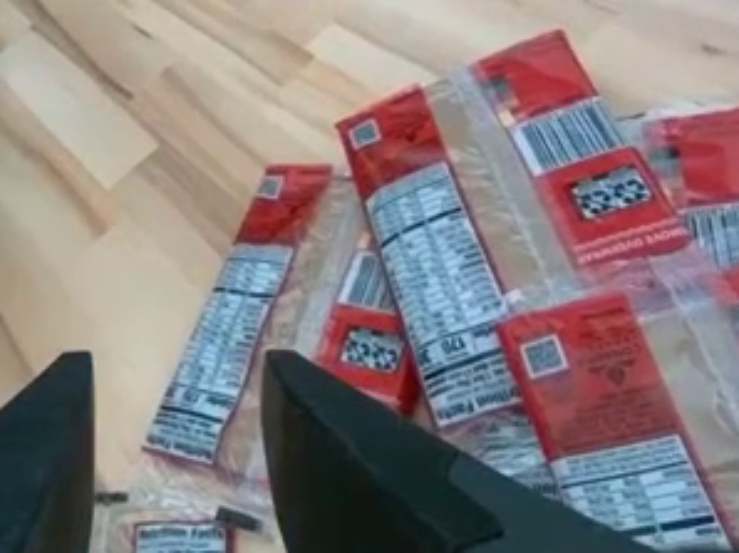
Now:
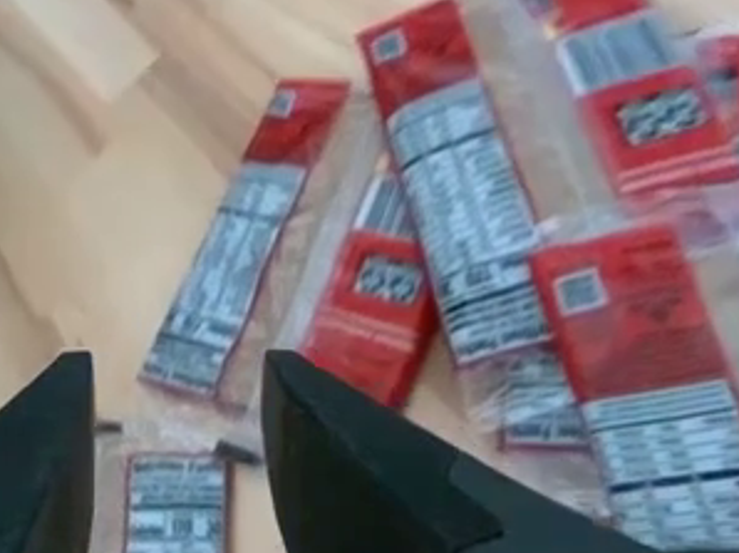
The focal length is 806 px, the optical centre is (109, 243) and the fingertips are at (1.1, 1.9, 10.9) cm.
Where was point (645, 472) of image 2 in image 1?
[612, 524]
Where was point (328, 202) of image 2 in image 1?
[314, 278]
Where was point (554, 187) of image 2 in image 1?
[518, 260]
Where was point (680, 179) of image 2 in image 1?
[630, 251]
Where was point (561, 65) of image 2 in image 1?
[519, 148]
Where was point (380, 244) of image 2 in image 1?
[363, 317]
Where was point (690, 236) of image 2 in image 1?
[640, 303]
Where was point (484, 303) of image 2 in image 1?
[460, 370]
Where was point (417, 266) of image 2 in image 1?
[398, 337]
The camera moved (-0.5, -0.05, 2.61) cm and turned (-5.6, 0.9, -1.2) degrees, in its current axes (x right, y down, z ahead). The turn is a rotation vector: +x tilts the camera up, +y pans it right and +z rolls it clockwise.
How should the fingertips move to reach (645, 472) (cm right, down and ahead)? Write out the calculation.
Match in image 1: (612, 524)
Lens distortion: small
Without the rotation = (612, 524) rotated by (5.6, -0.9, 1.2) degrees = (576, 446)
Shift in x = 576 − 645 = -69 px
Pixels from centre = 576 − 109 = 467 px
Depth = (focal length × move right − pixels from centre × move ahead) / shift = (806 × (-0.5) − 467 × 2.61) / (-69) = (-403 − 1218.87) / (-69) = -1621.87 / (-69) = 23.5 cm
Right of the camera ≈ 15.8 cm
Down from the camera ≈ 6.8 cm
From the fingertips = (right, down, depth) − fingertips = (15.8, 6.8, 23.5) − (1.1, 1.9, 10.9) = (14.7, 4.9, 12.6) cm
Between the fingers? no
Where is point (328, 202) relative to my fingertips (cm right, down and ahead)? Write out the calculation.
Match in image 1: (314, 278)
Lens distortion: small
Without the rotation = (314, 278) rotated by (5.6, -0.9, 1.2) degrees = (301, 203)
Shift in x = 301 − 328 = -27 px
Pixels from centre = 301 − 109 = 192 px
Depth = (focal length × move right − pixels from centre × move ahead) / shift = (806 × (-0.5) − 192 × 2.61) / (-27) = (-403 − 501.12) / (-27) = -904.12 / (-27) = 33.5 cm
Right of the camera = (x − centre x) × depth / focal length = (328 − 109) × 33.5 / 806 = 9.1 cm
Down from the camera = (y − centre y) × depth / focal length = (202 − 243) × 33.5 / 806 = -1.7 cm
From the fingertips = (right, down, depth) − fingertips = (9.1, -1.7, 33.5) − (1.1, 1.9, 10.9) = (8.0, -3.6, 22.6) cm
Between the fingers? no
